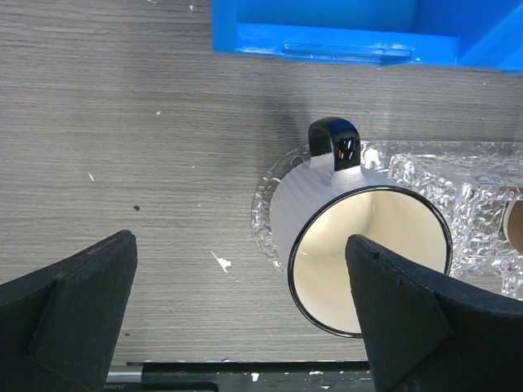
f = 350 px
Under 0.11 m from my fingertips to the blue bin at (514, 36)?
Answer:
no
Is the mug at (338, 200) less than 0.04 m from the gripper's fingertips?
Answer:
no
